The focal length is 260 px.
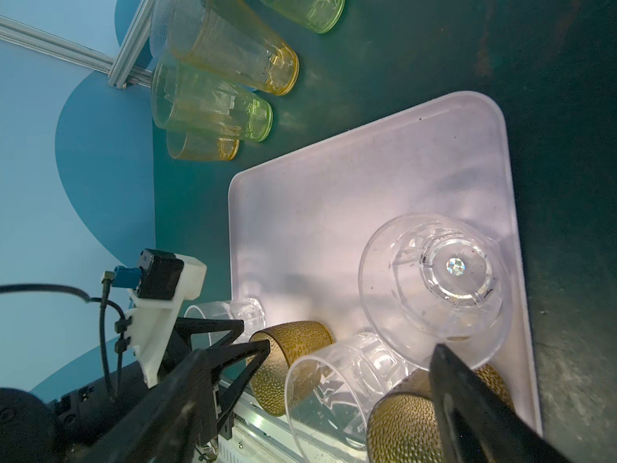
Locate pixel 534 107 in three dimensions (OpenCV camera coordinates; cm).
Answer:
(16.3, -8.4, 17.8)

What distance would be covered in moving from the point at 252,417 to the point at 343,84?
0.468m

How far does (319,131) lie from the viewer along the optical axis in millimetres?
317

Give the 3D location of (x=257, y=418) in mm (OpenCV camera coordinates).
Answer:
(-78, 265, 420)

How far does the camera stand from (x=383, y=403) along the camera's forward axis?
159mm

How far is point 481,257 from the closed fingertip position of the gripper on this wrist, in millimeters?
174

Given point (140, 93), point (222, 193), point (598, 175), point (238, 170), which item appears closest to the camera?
point (598, 175)

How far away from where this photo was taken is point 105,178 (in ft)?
2.240

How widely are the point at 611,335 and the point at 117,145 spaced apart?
934mm

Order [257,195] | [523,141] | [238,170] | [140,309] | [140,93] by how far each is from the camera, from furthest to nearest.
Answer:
[140,93] > [238,170] > [257,195] > [140,309] > [523,141]

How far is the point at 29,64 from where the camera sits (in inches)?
23.54

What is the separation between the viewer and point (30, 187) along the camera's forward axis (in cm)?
59.3

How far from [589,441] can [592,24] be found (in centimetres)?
25.1

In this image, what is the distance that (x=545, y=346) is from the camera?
184 millimetres

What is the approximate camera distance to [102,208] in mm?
675

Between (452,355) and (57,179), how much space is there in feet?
2.797

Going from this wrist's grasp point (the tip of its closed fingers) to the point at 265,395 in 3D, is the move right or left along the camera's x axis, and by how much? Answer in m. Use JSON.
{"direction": "left", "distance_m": 0.043}

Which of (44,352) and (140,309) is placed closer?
(140,309)

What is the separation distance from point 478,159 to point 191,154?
14.75 inches

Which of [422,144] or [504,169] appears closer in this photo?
[504,169]

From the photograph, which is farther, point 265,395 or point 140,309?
point 265,395

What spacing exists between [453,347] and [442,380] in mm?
84

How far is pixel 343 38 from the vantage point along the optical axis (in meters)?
0.287

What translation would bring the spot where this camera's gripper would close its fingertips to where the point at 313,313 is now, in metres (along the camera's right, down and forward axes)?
(0.006, 0.050, 0.232)

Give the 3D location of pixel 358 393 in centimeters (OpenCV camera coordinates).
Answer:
(3.6, 10.7, 19.3)

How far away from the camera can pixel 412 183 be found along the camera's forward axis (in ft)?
0.783

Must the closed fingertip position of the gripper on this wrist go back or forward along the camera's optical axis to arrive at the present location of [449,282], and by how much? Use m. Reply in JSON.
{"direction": "forward", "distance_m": 0.123}
